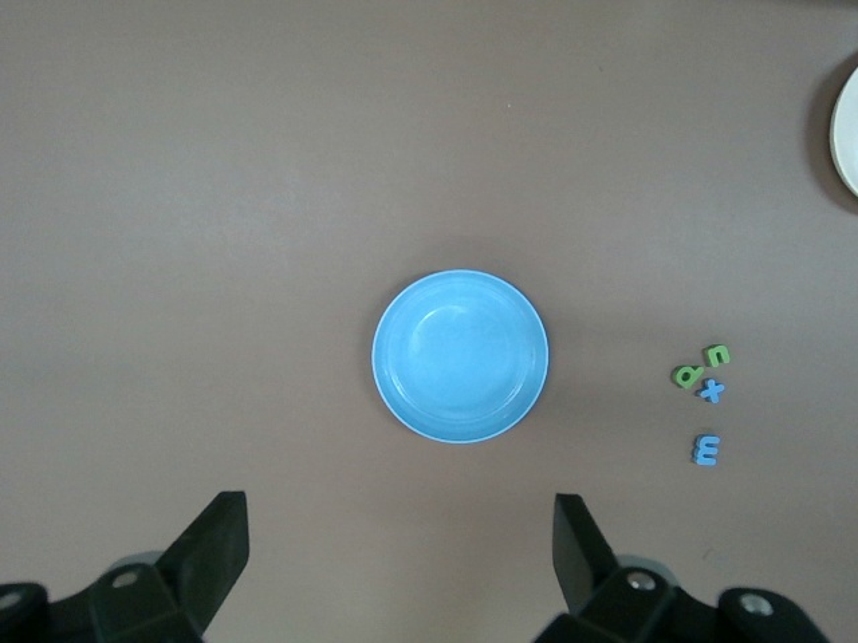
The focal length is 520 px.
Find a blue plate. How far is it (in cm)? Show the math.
Position in the image: (460, 347)
Opposite edges: (373, 356), (547, 356)
Size in the image = 547 − 373 = 174 px
Actual size ≈ 19.8 cm
Distance = focal length × actual size / size in the image = 520 × 19.8 / 174 = 59.2 cm
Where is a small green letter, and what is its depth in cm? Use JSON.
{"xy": [684, 375], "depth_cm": 62.1}
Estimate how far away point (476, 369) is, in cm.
61.1
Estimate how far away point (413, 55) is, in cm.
57.6
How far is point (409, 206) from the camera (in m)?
0.594
